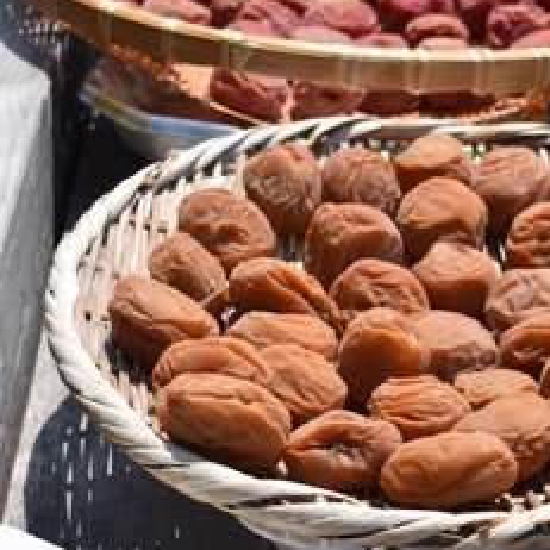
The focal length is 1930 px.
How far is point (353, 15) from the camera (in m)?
0.750
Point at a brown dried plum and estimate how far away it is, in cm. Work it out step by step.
Position in the image: (225, 420)
Opposite edges: (158, 391), (284, 444)
Span in the image = √((284 − 158)² + (444 − 391)²) = 137 px
True span ≈ 3.7 cm
Depth = focal length × true span / span in the image = 1930 × 3.7 / 137 = 52.1 cm
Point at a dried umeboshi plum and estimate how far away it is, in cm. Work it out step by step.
Position in the image: (448, 470)
Opposite edges: (382, 479), (515, 463)
Span in the image = √((515 − 382)² + (479 − 463)²) = 134 px
True span ≈ 3.6 cm
Depth = focal length × true span / span in the image = 1930 × 3.6 / 134 = 51.9 cm
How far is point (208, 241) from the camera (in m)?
0.601
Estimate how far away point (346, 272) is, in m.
0.588
